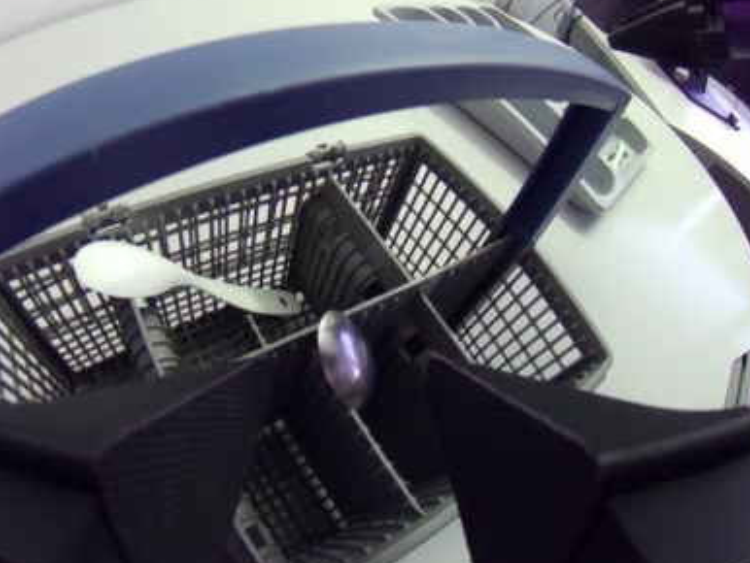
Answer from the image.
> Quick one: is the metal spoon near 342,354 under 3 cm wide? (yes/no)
yes
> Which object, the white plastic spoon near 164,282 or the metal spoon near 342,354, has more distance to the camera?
The white plastic spoon is deeper.
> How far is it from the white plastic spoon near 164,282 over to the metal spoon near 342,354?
It comes to 7.8 cm.
